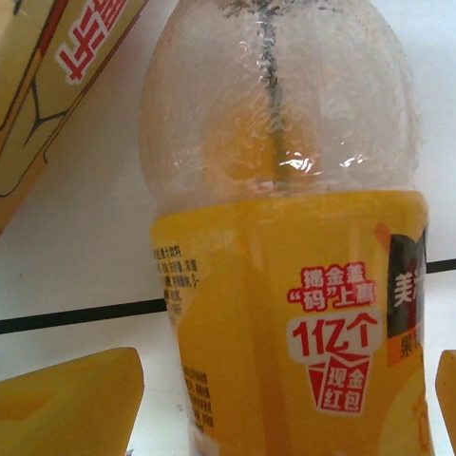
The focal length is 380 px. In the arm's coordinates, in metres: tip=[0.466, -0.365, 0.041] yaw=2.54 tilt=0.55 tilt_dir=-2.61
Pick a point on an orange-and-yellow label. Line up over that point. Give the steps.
Orange-and-yellow label: pixel (295, 294)
Where the gripper would land: (289, 366)
Gap right in the picture ~ -0.008 m
Gap up in the picture ~ 0.022 m
Picture right, in the arm's axes = (cos(yaw), sin(yaw)) = (cos(2.54), sin(2.54)) = (-0.824, 0.566)
Picture up, in the arm's axes = (-sin(yaw), cos(yaw)) = (-0.566, -0.824)
Move = gap right * picture right + gap up * picture up = -0.008 * (-0.824, 0.566) + 0.022 * (-0.566, -0.824) = (-0.006, -0.023) m
Goal = tip + move = (0.466, -0.365) + (-0.006, -0.023) = (0.460, -0.388) m
Length of the move = sqrt((-0.006)**2 + (-0.023)**2) = 0.024 m
Lined up already (within 0.02 m)? 0.024 >= 0.02, so no
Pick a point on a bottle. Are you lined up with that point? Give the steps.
Bottle: pixel (287, 315)
Where the gripper would land: (289, 366)
Gap right in the picture ~ -0.009 m
Gap up in the picture ~ 0.018 m
Picture right, in the arm's axes = (cos(yaw), sin(yaw)) = (cos(2.54), sin(2.54)) = (-0.824, 0.566)
Picture up, in the arm's axes = (-sin(yaw), cos(yaw)) = (-0.566, -0.824)
Move = gap right * picture right + gap up * picture up = -0.009 * (-0.824, 0.566) + 0.018 * (-0.566, -0.824) = (-0.003, -0.020) m
Goal = tip + move = (0.466, -0.365) + (-0.003, -0.020) = (0.463, -0.385) m
Length of the move = sqrt((-0.003)**2 + (-0.020)**2) = 0.02022 m
Lined up (within 0.02 m)? 0.02022 >= 0.02, so no
